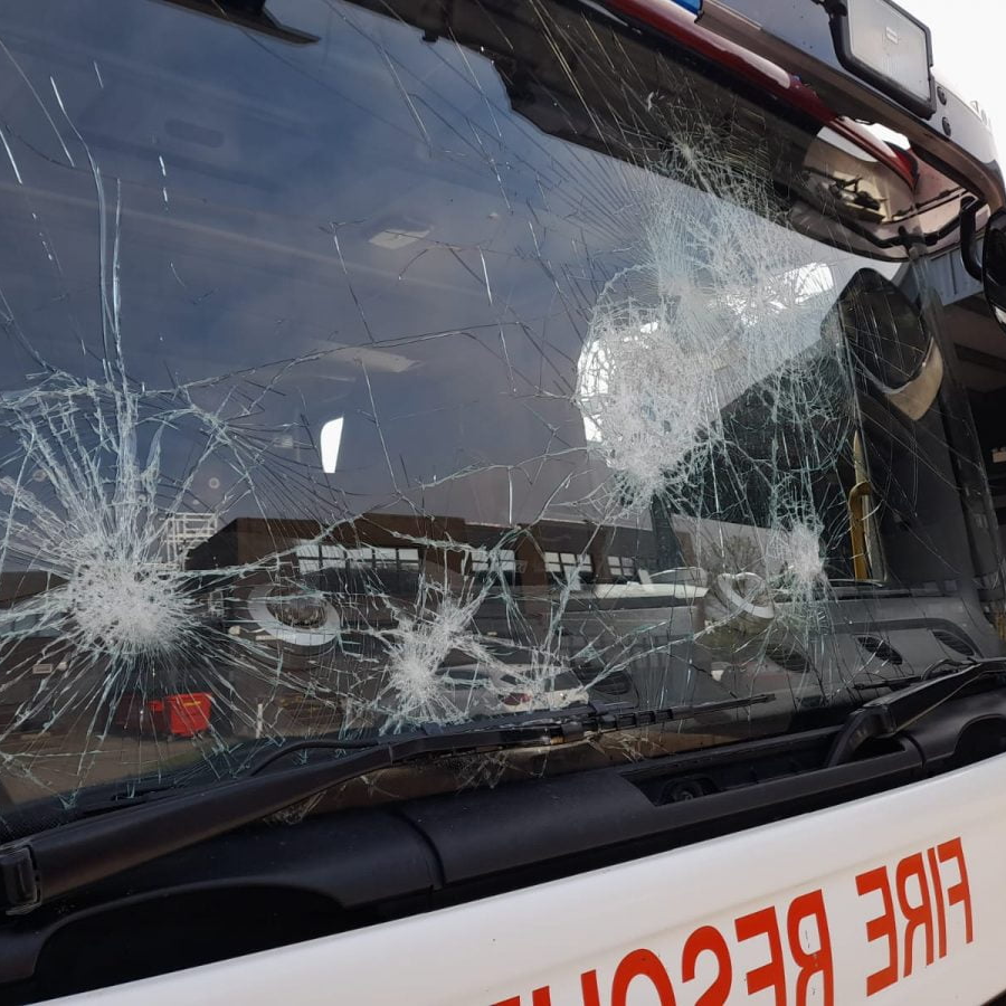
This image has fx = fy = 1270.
- Compute the depth of the black wiper rubber located at (x=217, y=816) in camera coordinates. [meters] Answer in a sentence.
- The range from the camera to the black wiper rubber located at (x=217, y=816) is 1.29 m.
- How far is the red lettering located at (x=914, y=908) from me, looking through this camera (meters)? Answer in a sentence.
- Relative to the camera, the red lettering located at (x=914, y=908) sits at a depth of 1.61 m.
- Which one is closer up, the point at (x=682, y=743) or the point at (x=122, y=206)? Answer in a sentence.
- Of the two, the point at (x=682, y=743) and the point at (x=122, y=206), the one nearest the camera is the point at (x=122, y=206).
- From the camera, how far is the point at (x=218, y=174) (meters)? Answer in a sentence.
- The z-distance from the camera to the point at (x=218, y=174) is 1.47 m.
- How much distance separates the camera from the point at (x=502, y=191) (meters)? Answer in a sentence.
- From the viewpoint of this photo, the point at (x=502, y=191) is 1.72 m away.
